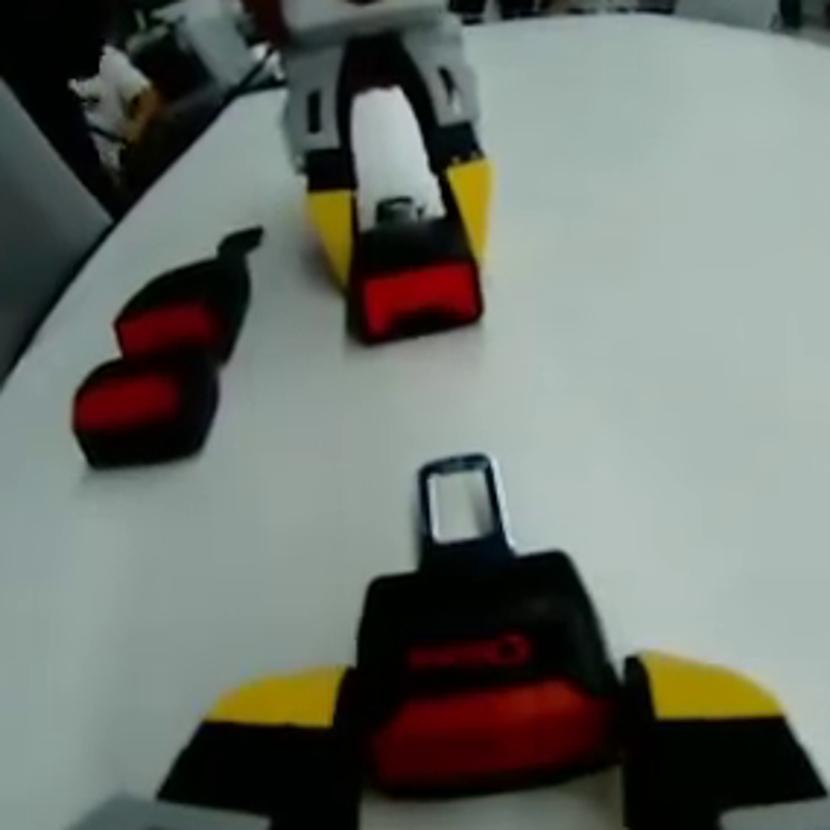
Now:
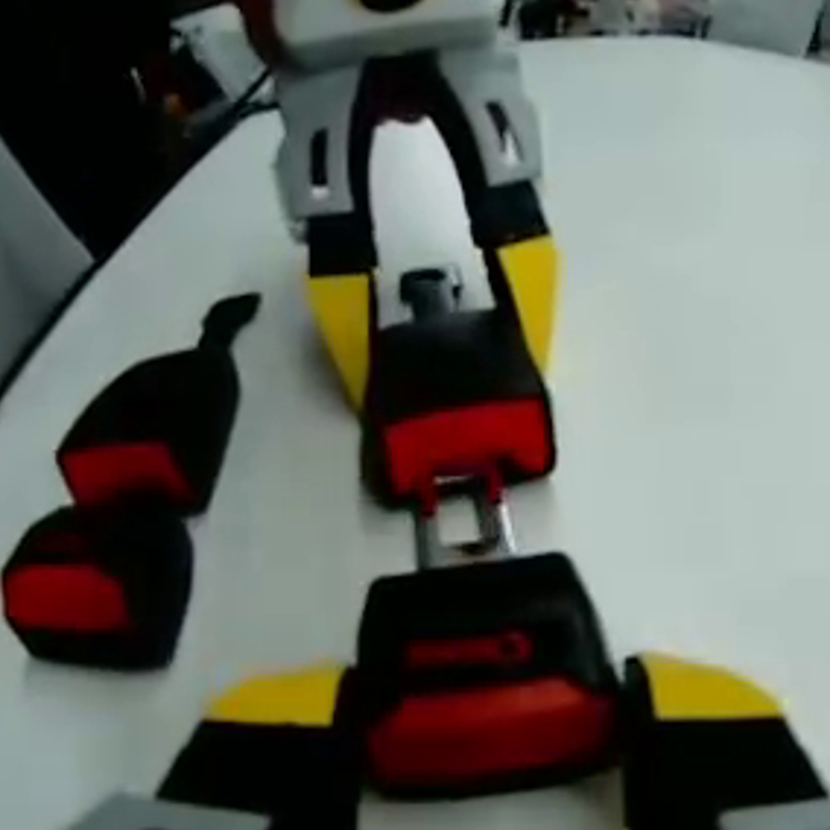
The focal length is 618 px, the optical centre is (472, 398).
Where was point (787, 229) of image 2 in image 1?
[708, 162]
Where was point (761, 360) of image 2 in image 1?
[664, 248]
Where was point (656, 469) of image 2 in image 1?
[568, 314]
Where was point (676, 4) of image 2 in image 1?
out of view
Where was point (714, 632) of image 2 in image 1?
[604, 406]
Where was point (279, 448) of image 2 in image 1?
[284, 320]
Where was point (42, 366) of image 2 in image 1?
[76, 295]
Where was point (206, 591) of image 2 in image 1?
[228, 409]
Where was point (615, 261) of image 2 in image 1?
[554, 189]
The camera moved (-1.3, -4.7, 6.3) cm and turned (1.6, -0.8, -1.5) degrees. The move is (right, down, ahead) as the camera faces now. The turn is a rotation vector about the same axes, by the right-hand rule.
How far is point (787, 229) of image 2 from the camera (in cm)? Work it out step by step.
Match in image 1: (708, 162)
Lens distortion: too large to triangulate
Depth: about 31.8 cm
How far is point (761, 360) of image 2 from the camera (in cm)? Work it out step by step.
Match in image 1: (664, 248)
Lens distortion: too large to triangulate
Depth: about 21.9 cm
